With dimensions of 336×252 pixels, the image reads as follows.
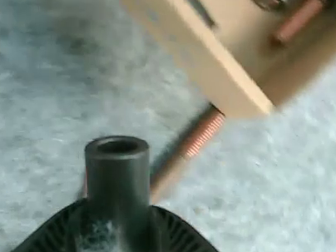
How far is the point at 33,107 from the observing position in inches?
7.19

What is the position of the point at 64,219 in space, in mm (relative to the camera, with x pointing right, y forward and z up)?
(-31, 109, -28)

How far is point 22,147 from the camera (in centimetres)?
18.2

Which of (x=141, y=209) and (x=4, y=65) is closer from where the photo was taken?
(x=141, y=209)

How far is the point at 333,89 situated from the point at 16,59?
164 millimetres

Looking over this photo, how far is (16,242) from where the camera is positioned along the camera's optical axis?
18.1cm

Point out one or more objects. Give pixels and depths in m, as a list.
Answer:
- copper bolt [186,150]: 0.193 m
- cardboard box [195,52]: 0.158 m
- black sleeve [116,173]: 0.106 m

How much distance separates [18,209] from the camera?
181mm

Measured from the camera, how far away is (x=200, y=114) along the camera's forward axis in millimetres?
197

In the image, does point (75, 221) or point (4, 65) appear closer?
point (75, 221)

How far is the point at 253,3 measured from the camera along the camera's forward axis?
0.649 ft

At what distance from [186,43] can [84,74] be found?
0.058m

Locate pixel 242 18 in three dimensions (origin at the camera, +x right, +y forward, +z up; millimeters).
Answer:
(38, 197, 55)

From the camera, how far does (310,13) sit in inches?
7.72

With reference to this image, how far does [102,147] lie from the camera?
0.384 ft

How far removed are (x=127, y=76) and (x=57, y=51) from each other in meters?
0.036

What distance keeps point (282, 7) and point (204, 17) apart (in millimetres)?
41
